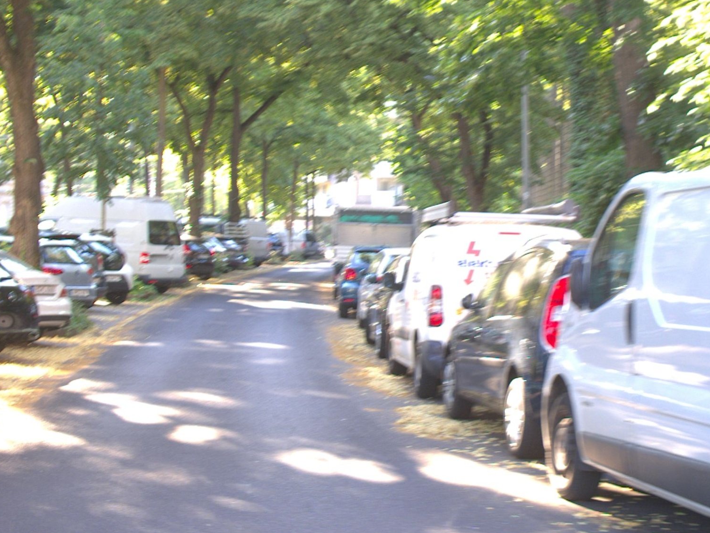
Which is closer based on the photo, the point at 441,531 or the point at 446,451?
the point at 441,531

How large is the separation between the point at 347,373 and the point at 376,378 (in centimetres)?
82

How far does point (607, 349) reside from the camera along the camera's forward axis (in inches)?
361

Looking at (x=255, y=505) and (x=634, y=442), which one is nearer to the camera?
(x=634, y=442)

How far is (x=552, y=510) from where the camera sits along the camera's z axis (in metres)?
9.91

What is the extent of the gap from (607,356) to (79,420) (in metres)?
6.89

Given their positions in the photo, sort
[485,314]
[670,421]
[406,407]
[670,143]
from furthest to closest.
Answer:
1. [670,143]
2. [406,407]
3. [485,314]
4. [670,421]

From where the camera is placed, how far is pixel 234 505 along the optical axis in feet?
32.4

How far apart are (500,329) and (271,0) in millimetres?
33944

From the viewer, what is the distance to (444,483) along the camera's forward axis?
10898 millimetres

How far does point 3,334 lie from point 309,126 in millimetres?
51729

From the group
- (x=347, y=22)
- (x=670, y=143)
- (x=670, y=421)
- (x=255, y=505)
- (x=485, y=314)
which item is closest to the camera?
(x=670, y=421)

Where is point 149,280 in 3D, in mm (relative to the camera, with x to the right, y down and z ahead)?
(-4562, 304, 36022)

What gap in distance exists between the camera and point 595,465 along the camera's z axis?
9.43m

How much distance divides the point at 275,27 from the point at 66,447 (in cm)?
3299

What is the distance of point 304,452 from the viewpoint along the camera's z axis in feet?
40.6

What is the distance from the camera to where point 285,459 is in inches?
475

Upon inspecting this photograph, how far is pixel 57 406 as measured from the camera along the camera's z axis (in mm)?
16002

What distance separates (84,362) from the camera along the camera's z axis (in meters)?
22.0

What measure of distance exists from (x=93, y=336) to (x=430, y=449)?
46.5 feet

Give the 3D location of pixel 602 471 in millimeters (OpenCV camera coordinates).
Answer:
(1385, 1137, 9054)

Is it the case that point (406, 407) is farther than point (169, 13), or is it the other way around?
point (169, 13)

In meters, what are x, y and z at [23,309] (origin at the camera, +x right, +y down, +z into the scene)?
(-4.10, 0.53, 20.15)
